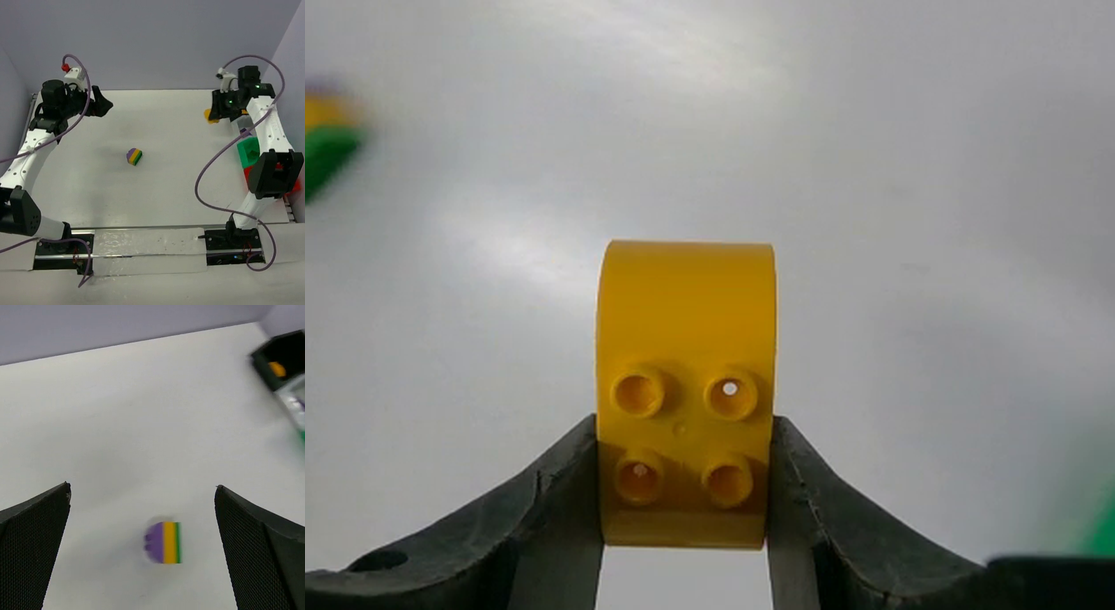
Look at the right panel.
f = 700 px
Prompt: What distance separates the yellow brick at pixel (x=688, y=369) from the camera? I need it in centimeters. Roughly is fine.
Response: 12cm

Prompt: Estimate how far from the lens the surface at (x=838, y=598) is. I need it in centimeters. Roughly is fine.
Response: 5cm

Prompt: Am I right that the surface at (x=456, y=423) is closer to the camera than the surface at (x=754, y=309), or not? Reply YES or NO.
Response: NO

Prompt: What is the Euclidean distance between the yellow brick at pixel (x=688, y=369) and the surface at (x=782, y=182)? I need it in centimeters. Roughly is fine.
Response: 22cm

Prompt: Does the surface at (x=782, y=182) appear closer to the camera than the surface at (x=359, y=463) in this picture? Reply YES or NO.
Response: YES

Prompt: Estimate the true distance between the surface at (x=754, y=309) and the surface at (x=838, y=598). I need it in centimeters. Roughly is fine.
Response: 8cm

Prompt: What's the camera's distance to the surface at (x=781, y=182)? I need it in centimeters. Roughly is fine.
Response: 33cm

